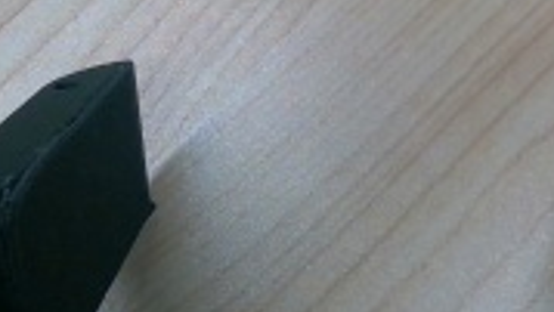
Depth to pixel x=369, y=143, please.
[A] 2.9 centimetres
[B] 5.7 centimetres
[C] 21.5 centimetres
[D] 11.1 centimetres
[D]
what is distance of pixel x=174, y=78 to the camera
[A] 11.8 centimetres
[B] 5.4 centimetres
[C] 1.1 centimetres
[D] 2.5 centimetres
[A]
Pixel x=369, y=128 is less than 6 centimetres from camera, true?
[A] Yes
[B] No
[B]
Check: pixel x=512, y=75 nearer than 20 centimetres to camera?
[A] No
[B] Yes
[B]
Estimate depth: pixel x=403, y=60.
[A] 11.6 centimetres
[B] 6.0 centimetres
[A]
